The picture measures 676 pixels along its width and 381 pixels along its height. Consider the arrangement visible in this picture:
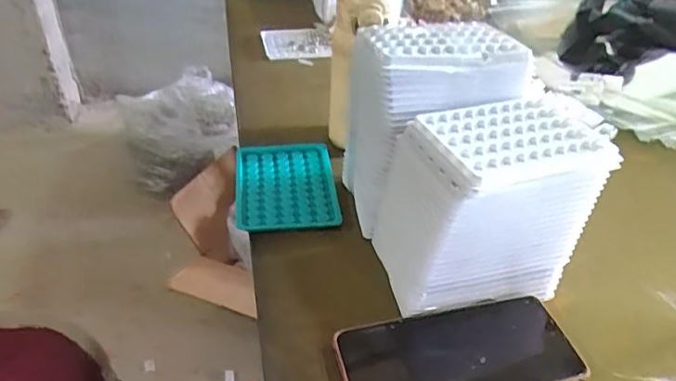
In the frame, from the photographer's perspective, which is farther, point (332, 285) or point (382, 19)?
point (382, 19)

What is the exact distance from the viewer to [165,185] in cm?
153.0

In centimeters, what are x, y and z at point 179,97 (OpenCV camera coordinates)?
(-45.9, -27.1, 159.0)

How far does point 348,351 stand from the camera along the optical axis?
391 mm

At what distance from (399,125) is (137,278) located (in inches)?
40.38

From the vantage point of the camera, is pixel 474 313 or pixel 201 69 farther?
pixel 201 69

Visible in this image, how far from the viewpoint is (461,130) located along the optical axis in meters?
0.396

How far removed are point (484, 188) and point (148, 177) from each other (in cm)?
137.2

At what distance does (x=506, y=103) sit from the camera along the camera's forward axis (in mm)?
433

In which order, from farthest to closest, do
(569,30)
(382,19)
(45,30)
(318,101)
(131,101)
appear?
(45,30), (131,101), (569,30), (318,101), (382,19)

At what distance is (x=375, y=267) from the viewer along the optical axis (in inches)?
18.23

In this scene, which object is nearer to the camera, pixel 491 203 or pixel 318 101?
pixel 491 203

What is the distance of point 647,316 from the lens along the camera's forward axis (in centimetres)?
42.5

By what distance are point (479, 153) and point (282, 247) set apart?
0.189m

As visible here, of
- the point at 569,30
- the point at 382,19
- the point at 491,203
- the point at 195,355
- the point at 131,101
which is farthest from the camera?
the point at 131,101

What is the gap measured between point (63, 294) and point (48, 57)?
0.885 m

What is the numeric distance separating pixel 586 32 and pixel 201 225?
84.9 cm

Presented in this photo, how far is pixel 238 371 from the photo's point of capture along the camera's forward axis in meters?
1.127

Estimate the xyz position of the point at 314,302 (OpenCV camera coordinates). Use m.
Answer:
(-0.018, 0.086, 0.423)

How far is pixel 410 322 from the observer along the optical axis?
0.403 meters

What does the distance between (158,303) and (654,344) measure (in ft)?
3.487

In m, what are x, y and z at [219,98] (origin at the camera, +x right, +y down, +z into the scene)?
(-0.349, -0.270, 1.617)

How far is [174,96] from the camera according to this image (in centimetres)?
158.9
